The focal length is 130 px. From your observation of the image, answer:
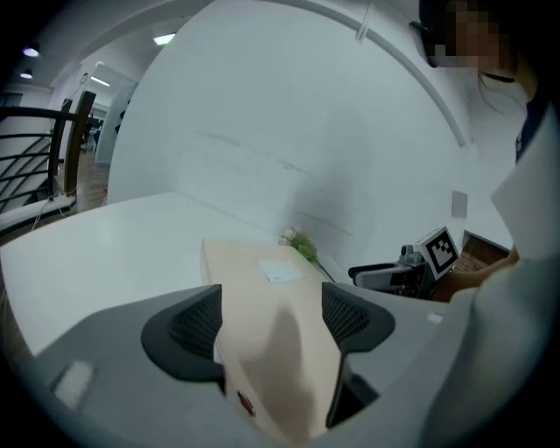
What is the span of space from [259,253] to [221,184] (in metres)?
0.386

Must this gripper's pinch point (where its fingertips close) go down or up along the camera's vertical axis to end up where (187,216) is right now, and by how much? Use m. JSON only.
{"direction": "up", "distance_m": 0.072}

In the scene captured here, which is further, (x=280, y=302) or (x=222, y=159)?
(x=222, y=159)

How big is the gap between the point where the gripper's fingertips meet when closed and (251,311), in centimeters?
6.2

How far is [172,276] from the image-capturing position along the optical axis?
184 mm

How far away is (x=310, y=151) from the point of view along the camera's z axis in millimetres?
484

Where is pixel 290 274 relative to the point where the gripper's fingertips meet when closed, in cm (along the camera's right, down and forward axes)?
(1.3, 3.9, 11.4)

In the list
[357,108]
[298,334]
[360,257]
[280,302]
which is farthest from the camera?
[360,257]

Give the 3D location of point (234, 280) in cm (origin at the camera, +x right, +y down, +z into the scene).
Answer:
(-5.5, 7.5, 15.8)

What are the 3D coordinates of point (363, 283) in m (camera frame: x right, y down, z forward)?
(0.130, 0.094, 0.170)

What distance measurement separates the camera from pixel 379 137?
474 mm

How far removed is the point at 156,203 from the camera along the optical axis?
0.349 metres

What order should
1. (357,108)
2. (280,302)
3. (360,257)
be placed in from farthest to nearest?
(360,257)
(357,108)
(280,302)

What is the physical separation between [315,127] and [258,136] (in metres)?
0.234

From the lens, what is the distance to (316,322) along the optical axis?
0.482 ft

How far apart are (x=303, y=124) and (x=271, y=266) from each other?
0.536 m

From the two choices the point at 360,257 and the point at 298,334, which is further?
the point at 360,257

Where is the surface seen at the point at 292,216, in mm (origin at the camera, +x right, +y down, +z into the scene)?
(62, -24, 550)

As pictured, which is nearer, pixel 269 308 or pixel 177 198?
pixel 269 308

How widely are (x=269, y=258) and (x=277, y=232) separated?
1.058 ft

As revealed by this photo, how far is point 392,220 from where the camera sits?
1.929ft

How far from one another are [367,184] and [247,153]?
1.795ft

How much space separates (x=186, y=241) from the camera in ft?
0.929

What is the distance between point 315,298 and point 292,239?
277mm

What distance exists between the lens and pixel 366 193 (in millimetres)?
541

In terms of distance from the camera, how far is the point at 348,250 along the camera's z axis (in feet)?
2.002

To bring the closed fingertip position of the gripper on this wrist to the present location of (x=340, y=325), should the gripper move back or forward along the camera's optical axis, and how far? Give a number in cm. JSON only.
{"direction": "back", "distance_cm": 4.8}
